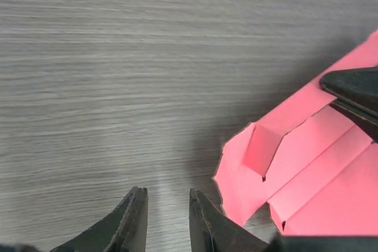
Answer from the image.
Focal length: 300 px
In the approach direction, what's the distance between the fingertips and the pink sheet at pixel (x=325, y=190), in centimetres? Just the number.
6.0
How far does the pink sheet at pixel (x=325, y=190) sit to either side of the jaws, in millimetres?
right: 133
